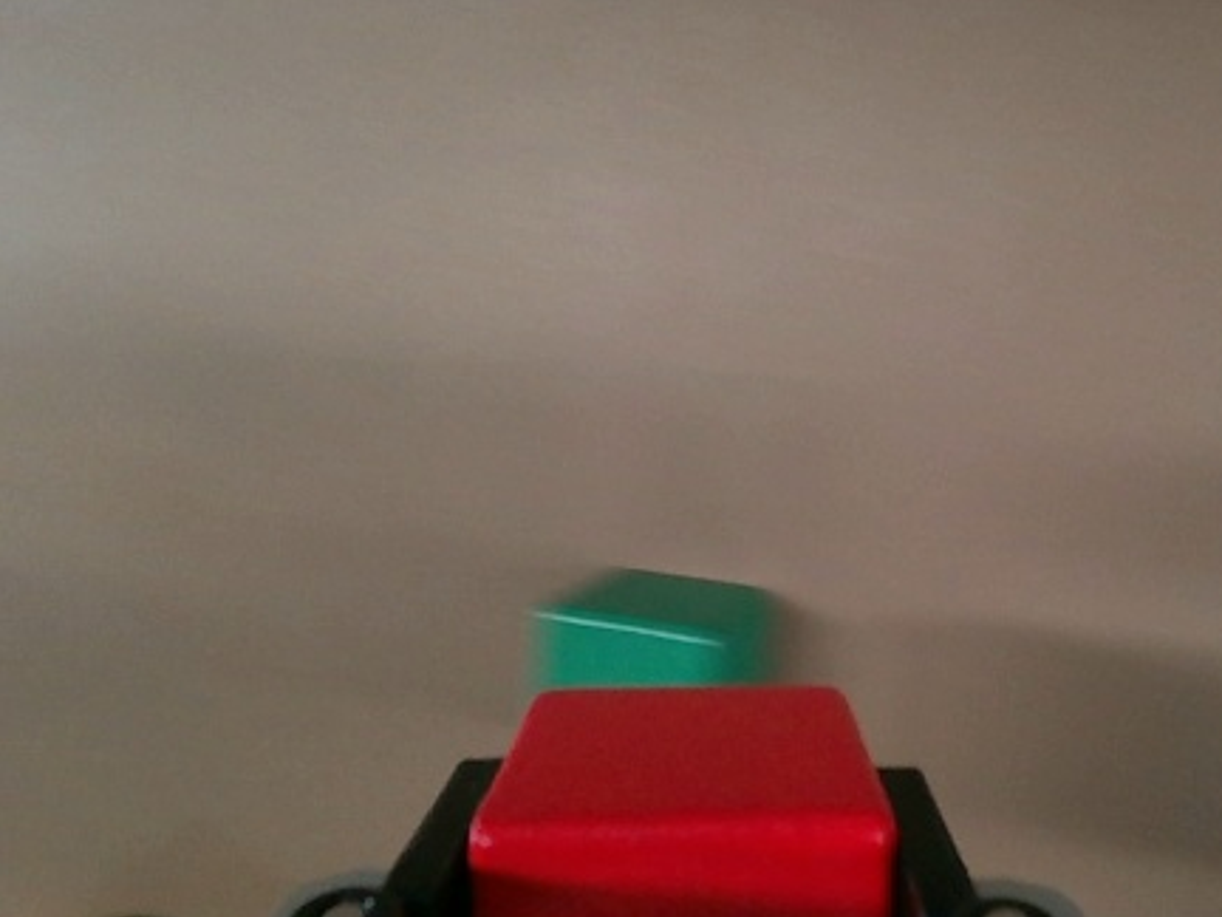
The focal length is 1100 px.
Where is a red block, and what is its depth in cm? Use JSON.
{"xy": [683, 847], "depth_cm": 13.2}
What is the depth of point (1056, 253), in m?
0.295
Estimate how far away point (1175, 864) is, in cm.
30.0
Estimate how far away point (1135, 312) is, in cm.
29.1
